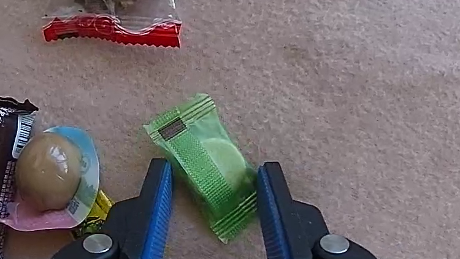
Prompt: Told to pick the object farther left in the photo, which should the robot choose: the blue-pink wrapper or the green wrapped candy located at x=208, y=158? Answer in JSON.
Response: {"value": "the blue-pink wrapper"}

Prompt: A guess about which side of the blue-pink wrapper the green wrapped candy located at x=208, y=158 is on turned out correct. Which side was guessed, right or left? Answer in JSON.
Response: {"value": "right"}

